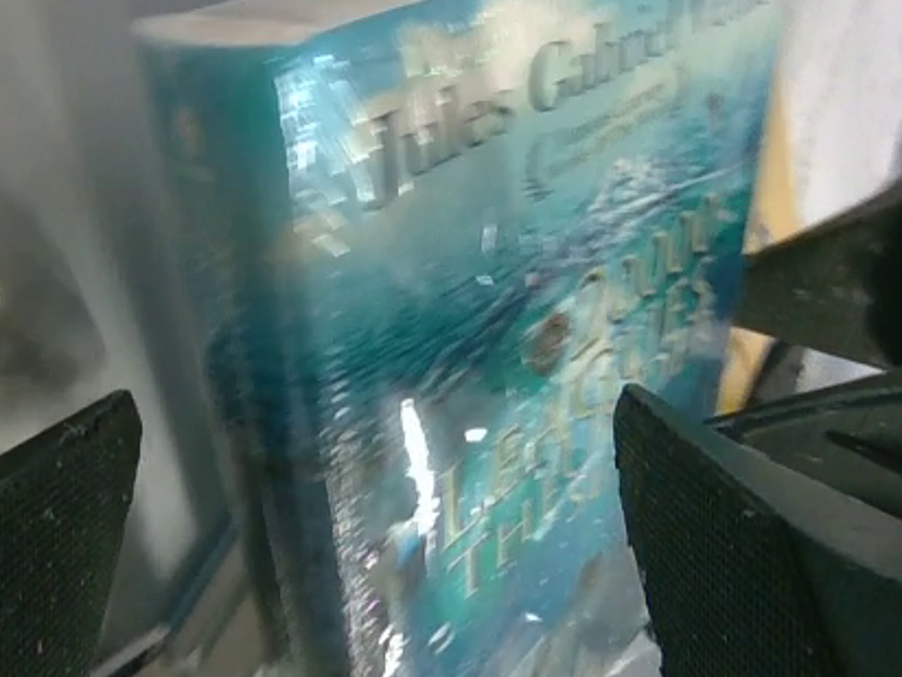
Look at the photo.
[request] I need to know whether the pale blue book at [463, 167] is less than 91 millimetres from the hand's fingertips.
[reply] yes
